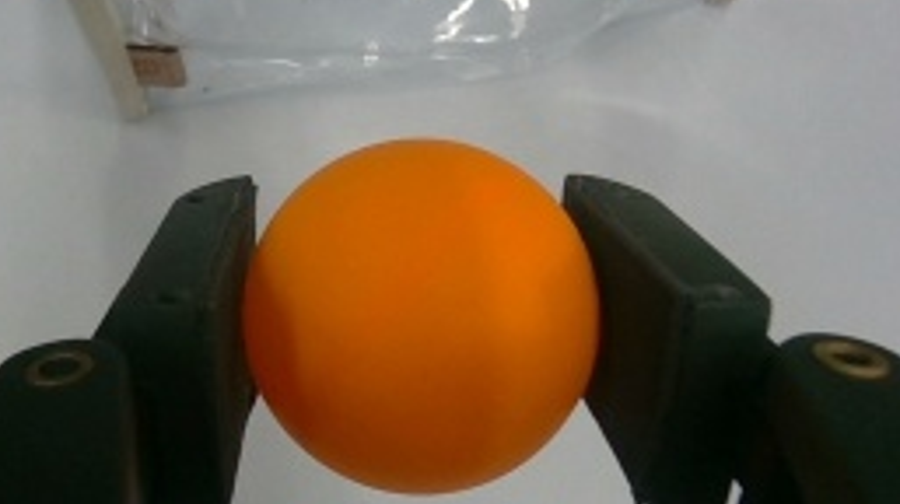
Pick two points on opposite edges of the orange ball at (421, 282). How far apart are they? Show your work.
Real size ≈ 4.3 cm
Opposite edges: (421, 141), (421, 491)
Apparent size = 491 - 141 = 350 px
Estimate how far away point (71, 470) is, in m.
0.060
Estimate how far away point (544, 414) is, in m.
0.086
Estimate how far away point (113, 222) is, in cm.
30.5
